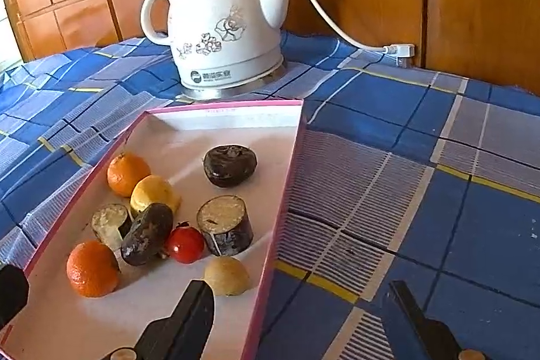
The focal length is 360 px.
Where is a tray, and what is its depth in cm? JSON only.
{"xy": [62, 332], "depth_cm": 20.2}
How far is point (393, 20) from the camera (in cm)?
47.2
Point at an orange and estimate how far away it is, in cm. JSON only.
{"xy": [91, 261], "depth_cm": 21.0}
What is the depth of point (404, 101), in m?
0.395
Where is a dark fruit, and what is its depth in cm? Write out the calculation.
Position in the image: (231, 163)
Endpoints: (203, 165), (255, 165)
Size in pixels = 255 - 203 = 52 px
Actual size ≈ 4.5 cm
Distance from the camera = focal length · actual size / size in pixels = 360 · 4.5 / 52 = 31.2 cm
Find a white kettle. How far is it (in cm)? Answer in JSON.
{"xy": [224, 21], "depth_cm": 38.5}
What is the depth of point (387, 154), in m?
0.324
